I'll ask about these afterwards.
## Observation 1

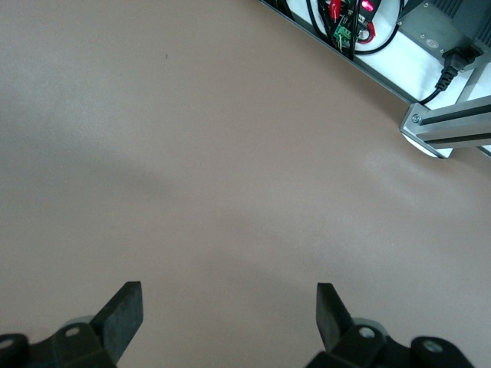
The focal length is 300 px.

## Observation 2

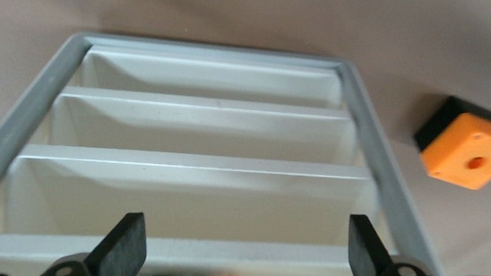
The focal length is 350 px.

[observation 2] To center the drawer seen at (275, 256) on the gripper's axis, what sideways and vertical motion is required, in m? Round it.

right 0.01, then down 0.03

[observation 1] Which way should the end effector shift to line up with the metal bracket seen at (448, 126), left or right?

right

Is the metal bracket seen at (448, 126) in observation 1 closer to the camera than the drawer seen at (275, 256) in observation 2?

no

